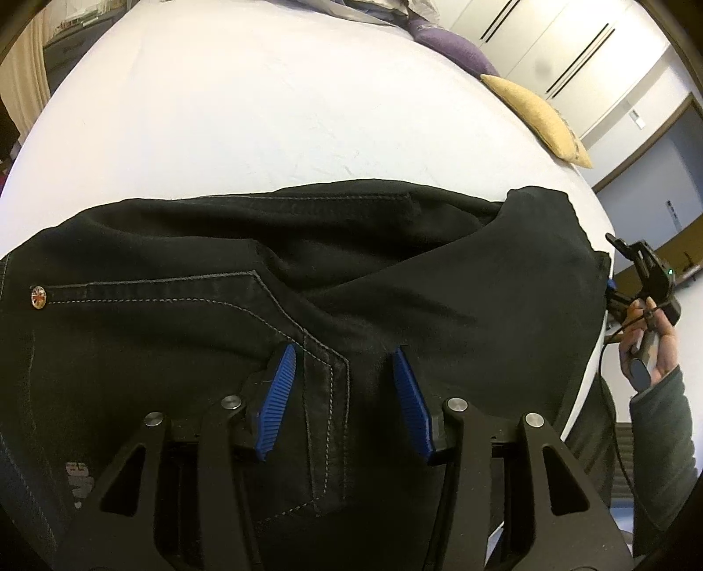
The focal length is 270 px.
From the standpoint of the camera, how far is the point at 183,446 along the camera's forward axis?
0.06m

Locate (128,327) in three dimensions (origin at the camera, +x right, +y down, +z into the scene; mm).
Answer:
(-112, 21, 109)

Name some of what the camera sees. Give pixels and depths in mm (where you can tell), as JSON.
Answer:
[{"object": "yellow pillow", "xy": [535, 118], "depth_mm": 675}, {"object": "white bed", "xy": [263, 110]}, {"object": "purple pillow", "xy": [457, 52]}]

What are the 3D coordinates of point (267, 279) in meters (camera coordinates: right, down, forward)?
(-0.039, -0.004, 0.137)

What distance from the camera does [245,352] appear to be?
0.415 ft

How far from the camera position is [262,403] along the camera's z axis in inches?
3.13

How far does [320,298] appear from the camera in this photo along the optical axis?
0.15 meters

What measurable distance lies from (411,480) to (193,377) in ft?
0.40

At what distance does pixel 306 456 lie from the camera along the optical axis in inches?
4.39

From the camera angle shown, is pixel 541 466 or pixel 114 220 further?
pixel 114 220

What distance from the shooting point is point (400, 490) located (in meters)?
0.11

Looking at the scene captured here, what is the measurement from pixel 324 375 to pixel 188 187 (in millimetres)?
175

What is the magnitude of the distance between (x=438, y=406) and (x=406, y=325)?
68 millimetres

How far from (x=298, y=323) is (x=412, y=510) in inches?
4.66

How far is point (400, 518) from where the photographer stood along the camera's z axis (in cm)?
10.1

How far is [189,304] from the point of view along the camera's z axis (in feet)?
0.40

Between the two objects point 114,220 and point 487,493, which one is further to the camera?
point 114,220

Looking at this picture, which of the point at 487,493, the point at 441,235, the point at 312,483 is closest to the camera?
the point at 487,493
